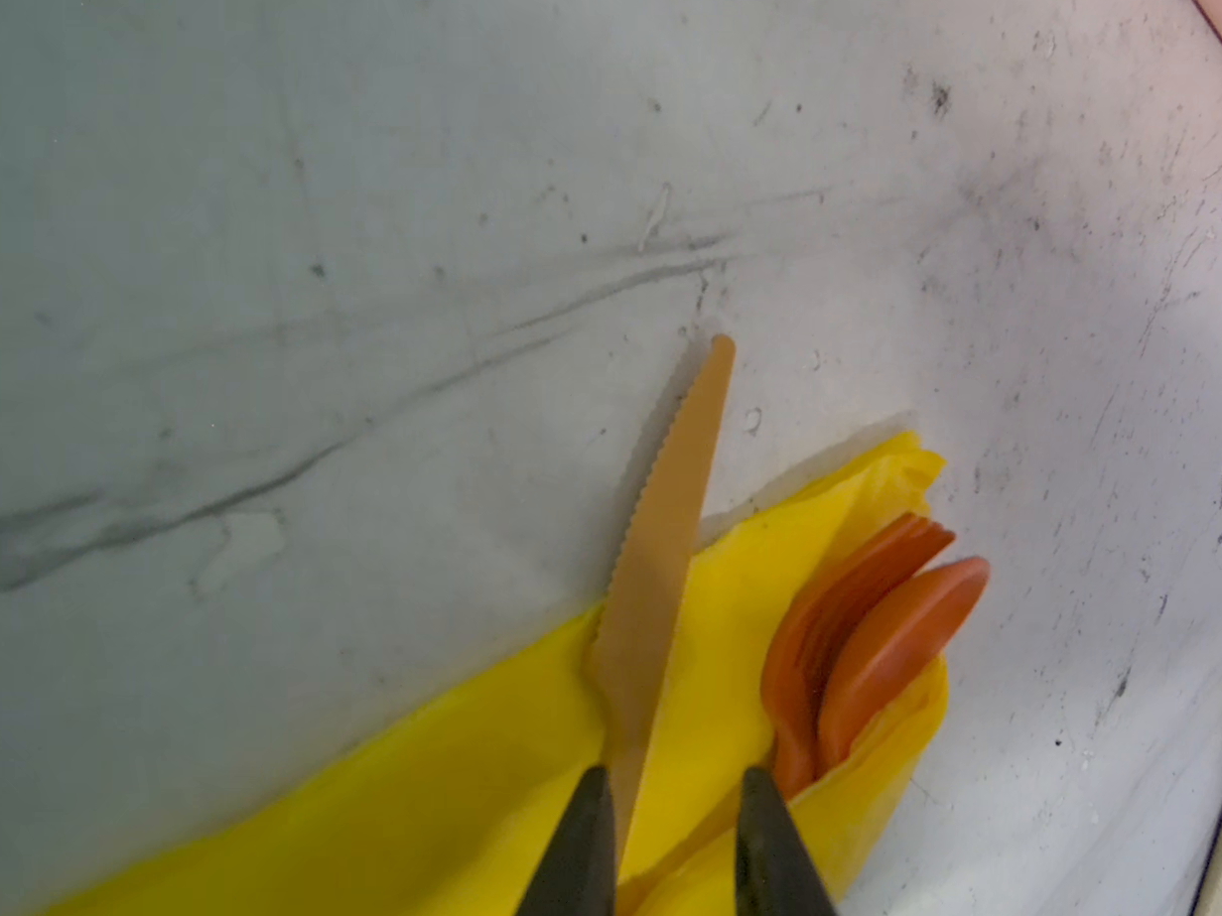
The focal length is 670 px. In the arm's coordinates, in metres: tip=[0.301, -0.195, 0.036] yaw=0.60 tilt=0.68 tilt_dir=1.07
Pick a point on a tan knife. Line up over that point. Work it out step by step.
Tan knife: at (657, 545)
Where the gripper would land: (622, 756)
Gap right in the image ≈ 0.008 m
Gap up in the image ≈ 0.031 m
Image right, in the arm's axes = (cos(yaw), sin(yaw)) = (cos(0.60), sin(0.60)) = (0.825, 0.565)
Image up, in the arm's axes = (-sin(yaw), cos(yaw)) = (-0.565, 0.825)
Move = gap right × image right + gap up × image up = 0.008 × (0.825, 0.565) + 0.031 × (-0.565, 0.825) = (-0.011, 0.030) m
New position = tip + move = (0.301, -0.195) + (-0.011, 0.030) = (0.290, -0.165) m
Length of the move = √((-0.011)² + 0.030²) = 0.032 m
Lined up to begin with (within 0.02 m)? 0.032 ≥ 0.02, so no
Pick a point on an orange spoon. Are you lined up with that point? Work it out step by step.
Orange spoon: at (909, 627)
Where the gripper would land: (622, 756)
Gap right in the image ≈ 0.054 m
Gap up in the image ≈ 0.010 m
Image right, in the arm's axes = (cos(yaw), sin(yaw)) = (cos(0.60), sin(0.60)) = (0.825, 0.565)
Image up, in the arm's axes = (-sin(yaw), cos(yaw)) = (-0.565, 0.825)
Move = gap right × image right + gap up × image up = 0.054 × (0.825, 0.565) + 0.010 × (-0.565, 0.825) = (0.039, 0.039) m
New position = tip + move = (0.301, -0.195) + (0.039, 0.039) = (0.340, -0.156) m
Length of the move = √(0.039² + 0.039²) = 0.055 m
Lined up (within 0.02 m)? 0.055 ≥ 0.02, so no
